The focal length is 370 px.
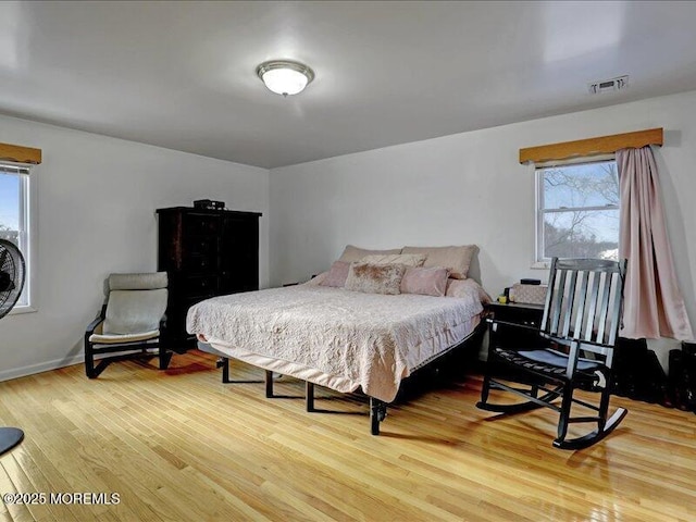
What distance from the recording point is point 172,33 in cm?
211

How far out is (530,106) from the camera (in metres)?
3.26

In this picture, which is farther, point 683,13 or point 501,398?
point 501,398

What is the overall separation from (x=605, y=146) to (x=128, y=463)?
165 inches

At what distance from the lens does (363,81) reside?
2727 millimetres

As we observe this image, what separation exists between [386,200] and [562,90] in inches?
86.6

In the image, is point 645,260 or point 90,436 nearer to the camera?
point 90,436

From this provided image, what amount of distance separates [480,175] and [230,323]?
2.91m

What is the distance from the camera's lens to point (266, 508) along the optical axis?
5.69ft

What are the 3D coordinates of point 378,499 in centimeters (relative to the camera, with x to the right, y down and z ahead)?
(15, 114, 179)

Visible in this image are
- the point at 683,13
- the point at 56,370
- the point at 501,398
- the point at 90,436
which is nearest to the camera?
the point at 683,13

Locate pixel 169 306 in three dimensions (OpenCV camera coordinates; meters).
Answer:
(-2.07, 0.52, 4.32)

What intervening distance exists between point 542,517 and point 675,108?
326cm

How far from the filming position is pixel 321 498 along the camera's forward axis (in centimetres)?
180

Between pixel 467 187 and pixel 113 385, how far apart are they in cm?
393

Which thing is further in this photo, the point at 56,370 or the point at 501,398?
the point at 56,370

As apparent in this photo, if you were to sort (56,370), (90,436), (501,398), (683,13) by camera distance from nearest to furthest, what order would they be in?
(683,13), (90,436), (501,398), (56,370)

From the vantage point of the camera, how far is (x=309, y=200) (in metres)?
5.47

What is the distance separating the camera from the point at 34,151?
3547mm

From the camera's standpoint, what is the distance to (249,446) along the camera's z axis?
2266 millimetres

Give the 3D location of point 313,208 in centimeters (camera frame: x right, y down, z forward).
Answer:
(-50, -77, 543)

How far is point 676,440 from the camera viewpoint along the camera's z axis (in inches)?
91.4

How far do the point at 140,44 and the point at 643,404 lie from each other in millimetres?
4306
